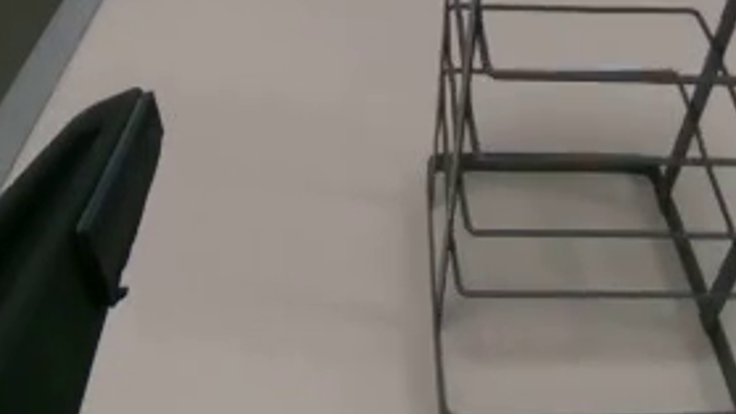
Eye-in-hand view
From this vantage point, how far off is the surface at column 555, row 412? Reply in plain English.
Seen from the camera, the surface at column 555, row 412 lies at a depth of 32.1 centimeters.
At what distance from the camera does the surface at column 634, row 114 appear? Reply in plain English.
The z-distance from the camera to the surface at column 634, row 114 is 45.0 centimeters.
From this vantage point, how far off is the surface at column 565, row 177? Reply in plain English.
The distance from the camera to the surface at column 565, row 177 is 41.0 centimeters.
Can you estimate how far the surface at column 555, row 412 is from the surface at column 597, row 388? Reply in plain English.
From the surface at column 597, row 388 to the surface at column 555, row 412 it is 2.1 centimeters.
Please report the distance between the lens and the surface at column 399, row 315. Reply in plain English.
The camera depth at the surface at column 399, row 315 is 35.6 centimeters.
